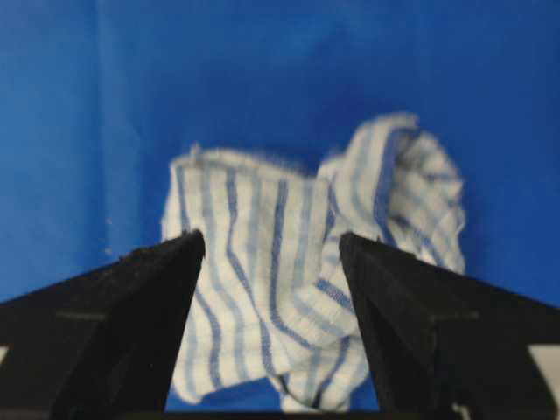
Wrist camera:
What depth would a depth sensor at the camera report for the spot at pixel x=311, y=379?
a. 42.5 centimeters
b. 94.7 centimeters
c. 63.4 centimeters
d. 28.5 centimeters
d
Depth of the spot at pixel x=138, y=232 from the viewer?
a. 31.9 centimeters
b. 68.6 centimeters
a
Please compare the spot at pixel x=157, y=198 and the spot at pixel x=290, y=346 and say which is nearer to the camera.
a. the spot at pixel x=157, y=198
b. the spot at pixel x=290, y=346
b
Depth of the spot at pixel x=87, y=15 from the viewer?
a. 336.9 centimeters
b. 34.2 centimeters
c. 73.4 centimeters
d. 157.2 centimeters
b
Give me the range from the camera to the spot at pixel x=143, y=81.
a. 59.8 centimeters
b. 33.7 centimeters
b
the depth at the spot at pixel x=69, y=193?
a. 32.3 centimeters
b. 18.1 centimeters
a
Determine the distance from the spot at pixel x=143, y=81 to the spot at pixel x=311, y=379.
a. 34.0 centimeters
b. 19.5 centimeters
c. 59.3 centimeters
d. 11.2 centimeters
b
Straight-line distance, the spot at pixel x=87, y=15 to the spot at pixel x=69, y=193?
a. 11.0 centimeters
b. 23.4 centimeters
a
